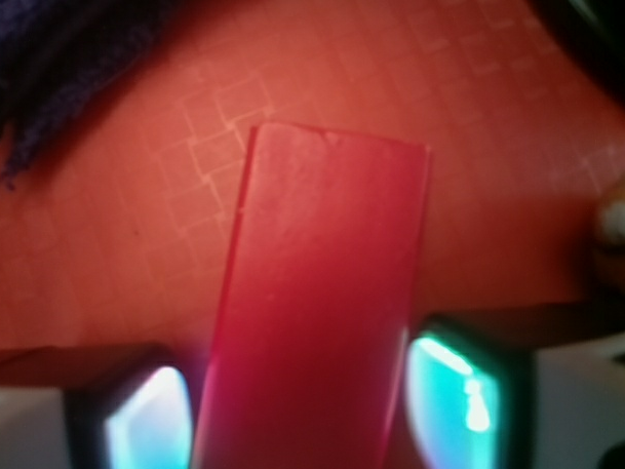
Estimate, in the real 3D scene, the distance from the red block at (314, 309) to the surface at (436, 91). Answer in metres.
Roughly 0.050 m
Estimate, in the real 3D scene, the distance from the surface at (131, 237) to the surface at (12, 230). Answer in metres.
Roughly 0.029 m
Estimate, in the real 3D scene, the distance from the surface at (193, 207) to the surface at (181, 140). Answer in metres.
Roughly 0.014 m
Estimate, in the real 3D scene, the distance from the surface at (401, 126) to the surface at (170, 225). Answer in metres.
Roughly 0.050 m
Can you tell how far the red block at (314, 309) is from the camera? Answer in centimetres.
Roughly 5.0 cm
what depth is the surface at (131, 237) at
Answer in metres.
Roughly 0.066 m
